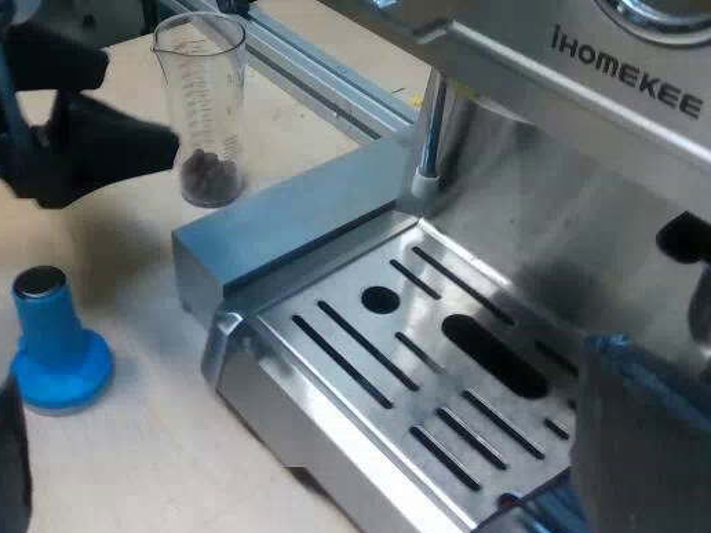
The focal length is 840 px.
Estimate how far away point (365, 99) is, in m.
0.590
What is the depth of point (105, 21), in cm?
229.1
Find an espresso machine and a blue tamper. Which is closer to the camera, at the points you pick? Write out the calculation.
Espresso machine: pixel (601, 70), depth ≈ 18.9 cm
Blue tamper: pixel (55, 343), depth ≈ 40.4 cm
Comparison: 18.9 < 40.4
Answer: espresso machine
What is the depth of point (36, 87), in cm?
46.9
